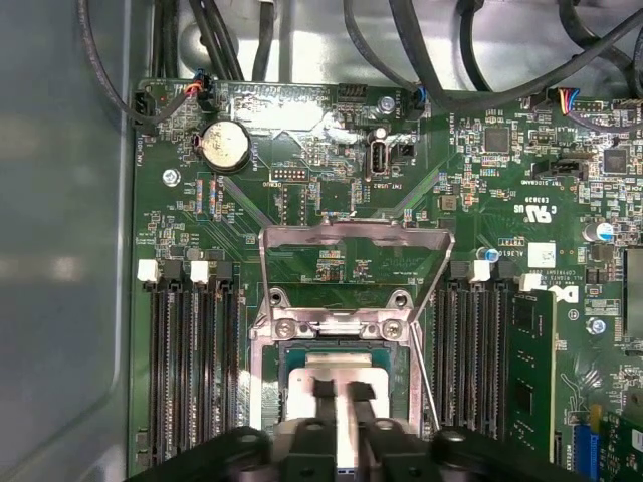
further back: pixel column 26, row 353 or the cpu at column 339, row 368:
the cpu at column 339, row 368
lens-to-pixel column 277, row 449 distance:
0.094 m
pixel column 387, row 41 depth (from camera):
0.195 m
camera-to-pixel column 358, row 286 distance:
0.179 m
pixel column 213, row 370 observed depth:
0.173 m
